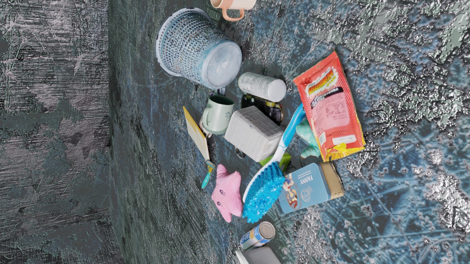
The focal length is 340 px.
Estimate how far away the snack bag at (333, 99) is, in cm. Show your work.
Edges: (314, 65), (348, 155)
Real span ≈ 19.8 cm
Span in pixels = √((348 − 314)² + (155 − 65)²) = 96 px
Depth = focal length × real span ÷ span in pixels = 340 × 19.8 ÷ 96 = 70.1 cm
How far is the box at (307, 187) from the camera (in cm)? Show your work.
Edges: (278, 198), (340, 179)
Real span ≈ 14.8 cm
Span in pixels = √((340 − 278)² + (198 − 179)²) = 65 px
Depth = focal length × real span ÷ span in pixels = 340 × 14.8 ÷ 65 = 77.4 cm
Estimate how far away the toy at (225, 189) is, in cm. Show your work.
Edges: (224, 166), (227, 222)
Real span ≈ 18.2 cm
Span in pixels = √((227 − 224)² + (222 − 166)²) = 56 px
Depth = focal length × real span ÷ span in pixels = 340 × 18.2 ÷ 56 = 110.5 cm
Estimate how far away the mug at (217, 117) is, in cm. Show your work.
Edges: (223, 96), (211, 132)
Real span ≈ 12.2 cm
Span in pixels = √((223 − 211)² + (132 − 96)²) = 38 px
Depth = focal length × real span ÷ span in pixels = 340 × 12.2 ÷ 38 = 109.2 cm
